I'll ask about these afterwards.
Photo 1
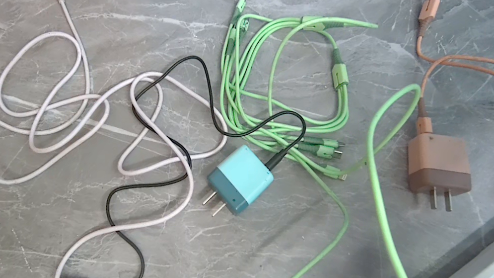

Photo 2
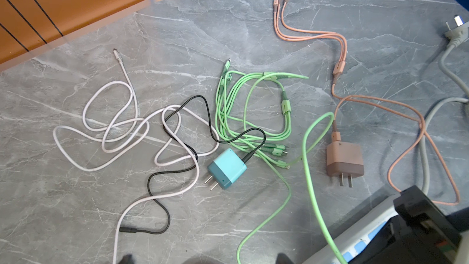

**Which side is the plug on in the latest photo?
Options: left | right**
right

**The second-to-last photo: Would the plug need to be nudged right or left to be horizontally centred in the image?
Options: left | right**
left

